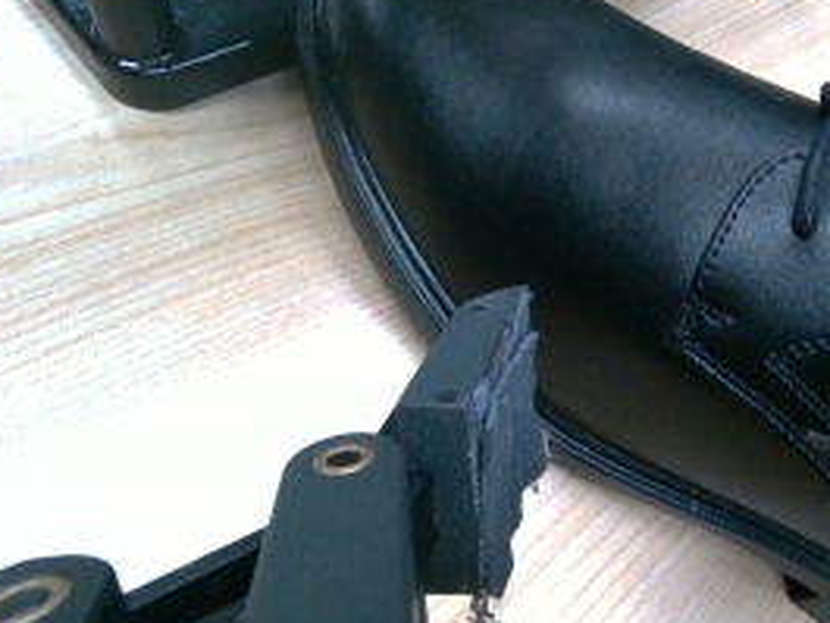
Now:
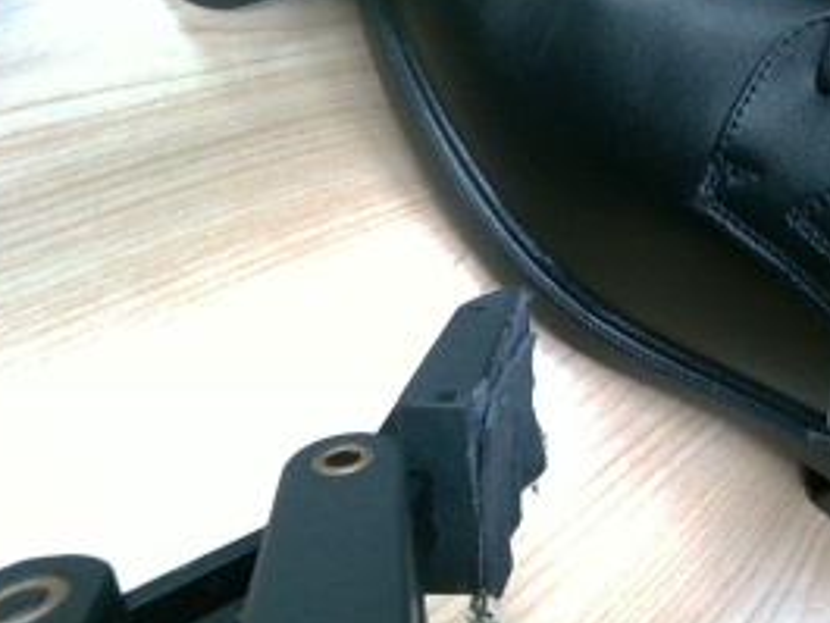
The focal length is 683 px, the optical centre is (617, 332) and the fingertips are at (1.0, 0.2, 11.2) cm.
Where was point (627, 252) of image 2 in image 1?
[601, 379]
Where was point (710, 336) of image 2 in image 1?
[687, 463]
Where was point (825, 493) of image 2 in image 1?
[804, 596]
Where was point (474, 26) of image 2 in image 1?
[434, 141]
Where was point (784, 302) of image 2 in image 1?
[763, 442]
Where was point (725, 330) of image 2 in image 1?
[702, 459]
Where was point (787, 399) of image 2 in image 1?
[766, 519]
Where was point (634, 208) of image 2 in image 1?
[607, 340]
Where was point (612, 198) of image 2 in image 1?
[584, 328]
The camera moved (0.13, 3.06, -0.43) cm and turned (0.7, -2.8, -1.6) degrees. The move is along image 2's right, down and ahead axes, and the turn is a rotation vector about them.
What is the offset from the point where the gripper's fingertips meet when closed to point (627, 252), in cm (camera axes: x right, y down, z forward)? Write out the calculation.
Match in image 1: (601, 379)
Lens distortion: small
With the camera's turn undone = (601, 379) rotated by (-0.7, 2.8, 1.6) degrees = (633, 387)
Disparity in y = 387 - 252 = 135 px
Pixels from centre = 387 - 332 = 55 px
Depth = (focal length * move down - pixels from centre * move ahead) / disparity = (683 * 3.06 - 55 * (-0.43)) / 135 = (2089.98 - (-23.65)) / 135 = 2113.63 / 135 = 15.7 cm
Right of the camera = (x - centre x) * depth / focal length = (627 - 617) * 15.7 / 683 = 0.2 cm
Down from the camera = (y - centre y) * depth / focal length = (252 - 332) * 15.7 / 683 = -1.8 cm
From the fingertips = (right, down, depth) - fingertips = (0.2, -1.8, 15.7) - (1.0, 0.2, 11.2) = (-0.8, -2.0, 4.5) cm
Would closing now pinch that exact spot? no
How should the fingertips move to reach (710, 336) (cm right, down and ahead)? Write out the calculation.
Match in image 1: (687, 463)
Lens distortion: small
With the camera's turn undone = (687, 463) rotated by (-0.7, 2.8, 1.6) degrees = (717, 475)
Disparity in y = 475 - 336 = 139 px
Pixels from centre = 475 - 332 = 143 px
Depth = (focal length * move down - pixels from centre * move ahead) / disparity = (683 * 3.06 - 143 * (-0.43)) / 139 = (2089.98 - (-61.49)) / 139 = 2151.47 / 139 = 15.5 cm
Right of the camera = (x - centre x) * depth / focal length = (710 - 617) * 15.5 / 683 = 2.1 cm
Down from the camera = (y - centre y) * depth / focal length = (336 - 332) * 15.5 / 683 = 0.1 cm
From the fingertips = (right, down, depth) - fingertips = (2.1, 0.1, 15.5) - (1.0, 0.2, 11.2) = (1.1, -0.1, 4.3) cm
Would closing now pinch that exact spot? no
